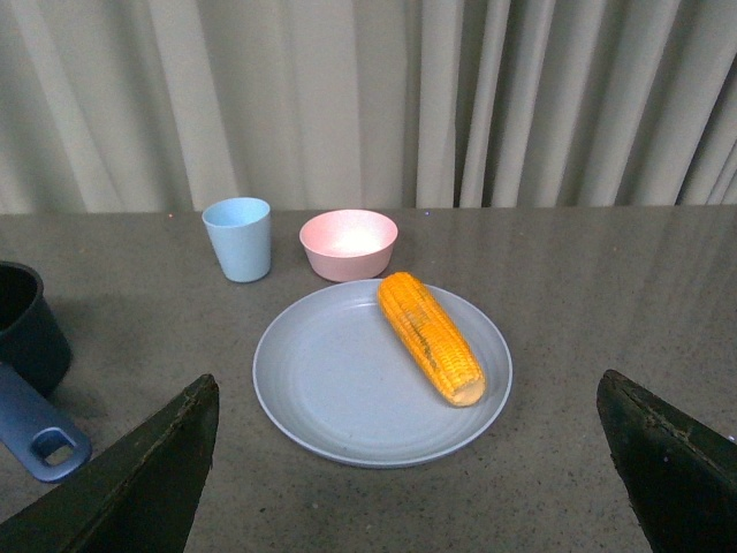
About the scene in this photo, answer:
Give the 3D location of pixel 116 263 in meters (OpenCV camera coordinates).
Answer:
(-0.331, -0.025, 0.599)

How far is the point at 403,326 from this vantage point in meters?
0.421

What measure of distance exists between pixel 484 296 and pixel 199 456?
0.466 metres

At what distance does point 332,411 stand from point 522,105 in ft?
1.598

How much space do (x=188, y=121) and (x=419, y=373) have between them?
1.582 feet

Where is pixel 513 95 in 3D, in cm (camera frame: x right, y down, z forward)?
(19.6, -25.5, 62.2)

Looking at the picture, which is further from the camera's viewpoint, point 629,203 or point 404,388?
point 629,203

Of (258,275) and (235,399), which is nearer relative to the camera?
(235,399)

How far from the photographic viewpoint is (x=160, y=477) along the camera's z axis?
0.076 meters

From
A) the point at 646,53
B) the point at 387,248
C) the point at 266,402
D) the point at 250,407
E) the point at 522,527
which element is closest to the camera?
the point at 522,527

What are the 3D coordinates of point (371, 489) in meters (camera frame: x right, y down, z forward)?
(0.002, 0.150, 0.330)

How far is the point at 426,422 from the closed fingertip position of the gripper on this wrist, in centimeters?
29.1

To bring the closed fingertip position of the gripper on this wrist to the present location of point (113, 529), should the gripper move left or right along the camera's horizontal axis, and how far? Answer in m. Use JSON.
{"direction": "left", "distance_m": 0.044}

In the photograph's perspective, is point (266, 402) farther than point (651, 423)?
Yes

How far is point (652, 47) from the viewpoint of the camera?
23.06 inches

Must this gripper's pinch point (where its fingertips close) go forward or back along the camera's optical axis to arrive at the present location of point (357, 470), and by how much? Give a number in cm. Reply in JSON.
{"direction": "forward", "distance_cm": 24.2}

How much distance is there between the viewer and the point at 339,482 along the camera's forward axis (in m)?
0.335

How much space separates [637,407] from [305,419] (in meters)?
0.321

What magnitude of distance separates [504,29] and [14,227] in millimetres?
757

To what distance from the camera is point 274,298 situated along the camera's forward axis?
52.8 centimetres

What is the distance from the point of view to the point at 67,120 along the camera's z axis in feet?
2.117

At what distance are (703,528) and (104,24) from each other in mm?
739

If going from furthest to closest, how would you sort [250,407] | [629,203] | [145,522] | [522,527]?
1. [629,203]
2. [250,407]
3. [522,527]
4. [145,522]

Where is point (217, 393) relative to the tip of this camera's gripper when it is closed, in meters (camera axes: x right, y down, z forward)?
(-0.041, 0.002, 0.000)

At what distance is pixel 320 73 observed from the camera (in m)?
0.601

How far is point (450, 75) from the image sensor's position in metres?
0.596

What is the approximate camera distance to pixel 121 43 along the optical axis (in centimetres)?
60.0
